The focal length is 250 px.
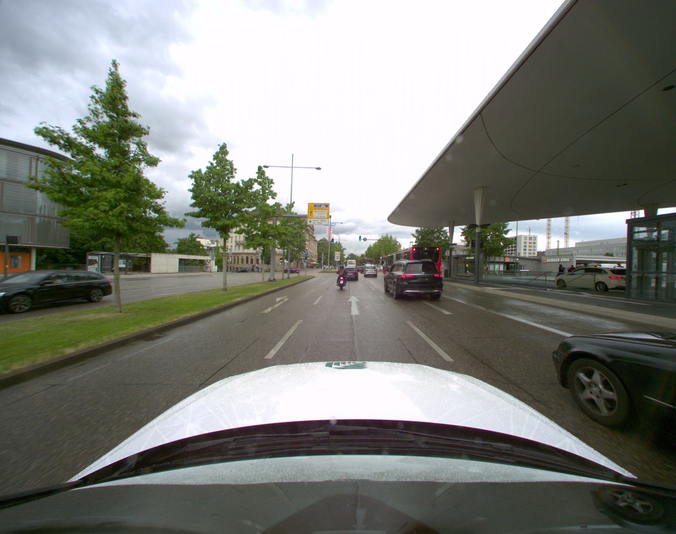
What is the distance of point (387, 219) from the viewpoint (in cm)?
3496

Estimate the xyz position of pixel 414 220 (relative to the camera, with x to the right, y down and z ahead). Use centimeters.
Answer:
(907, -561, 3198)

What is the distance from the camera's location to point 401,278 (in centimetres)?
1073

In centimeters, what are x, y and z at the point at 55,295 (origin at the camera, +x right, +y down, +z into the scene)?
(-1111, 115, 977)

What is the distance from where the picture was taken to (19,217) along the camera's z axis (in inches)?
1048

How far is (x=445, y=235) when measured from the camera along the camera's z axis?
5475 cm

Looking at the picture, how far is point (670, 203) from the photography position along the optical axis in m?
20.8

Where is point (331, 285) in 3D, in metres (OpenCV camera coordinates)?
(-0.92, 1.55, 20.26)

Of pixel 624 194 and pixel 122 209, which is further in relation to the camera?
pixel 624 194

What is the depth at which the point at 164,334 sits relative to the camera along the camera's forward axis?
19.2ft

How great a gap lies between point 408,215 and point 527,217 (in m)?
12.6

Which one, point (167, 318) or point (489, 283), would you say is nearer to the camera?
point (167, 318)

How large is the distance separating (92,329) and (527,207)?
30.0 meters

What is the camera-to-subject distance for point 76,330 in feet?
18.2

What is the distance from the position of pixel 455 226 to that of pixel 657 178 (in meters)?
16.9

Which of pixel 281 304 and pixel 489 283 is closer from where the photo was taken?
pixel 281 304

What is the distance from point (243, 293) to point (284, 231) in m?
7.79

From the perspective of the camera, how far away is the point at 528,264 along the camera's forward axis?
52314 millimetres

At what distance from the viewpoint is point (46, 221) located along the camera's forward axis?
92.4 feet

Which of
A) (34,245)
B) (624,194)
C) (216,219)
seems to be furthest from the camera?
(34,245)

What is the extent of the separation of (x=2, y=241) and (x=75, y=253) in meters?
15.5

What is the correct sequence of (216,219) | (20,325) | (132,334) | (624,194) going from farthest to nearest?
(624,194), (216,219), (20,325), (132,334)

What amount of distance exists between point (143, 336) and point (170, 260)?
140ft
